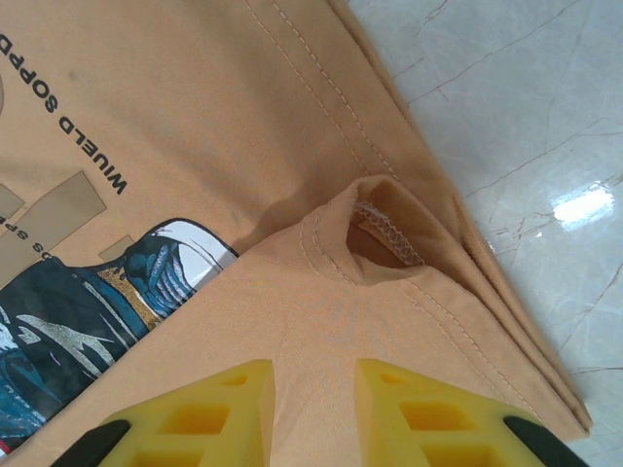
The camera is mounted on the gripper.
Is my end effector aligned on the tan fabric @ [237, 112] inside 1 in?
no
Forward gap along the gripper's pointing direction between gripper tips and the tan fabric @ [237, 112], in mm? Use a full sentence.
The approach-axis offset between the TCP and the tan fabric @ [237, 112] is 57 mm.
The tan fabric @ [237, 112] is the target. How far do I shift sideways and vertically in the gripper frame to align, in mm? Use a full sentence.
Aligning the claw with the tan fabric @ [237, 112] in the tool frame takes 24 mm to the left and 54 mm up.
